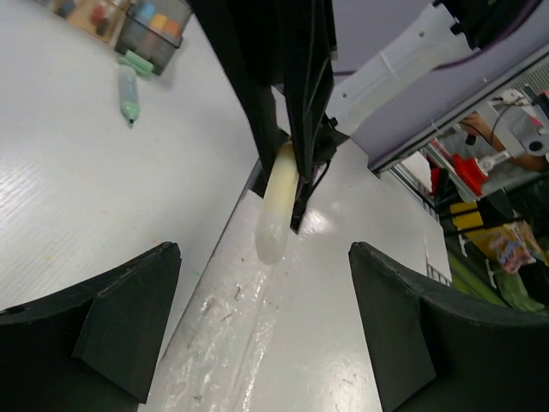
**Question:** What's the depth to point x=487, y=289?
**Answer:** 3.425 metres

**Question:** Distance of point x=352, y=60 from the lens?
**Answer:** 0.744 metres

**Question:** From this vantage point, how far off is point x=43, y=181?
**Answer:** 0.339 metres

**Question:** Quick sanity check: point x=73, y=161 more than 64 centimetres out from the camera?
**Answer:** nope

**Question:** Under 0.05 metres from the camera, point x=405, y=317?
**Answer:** nope

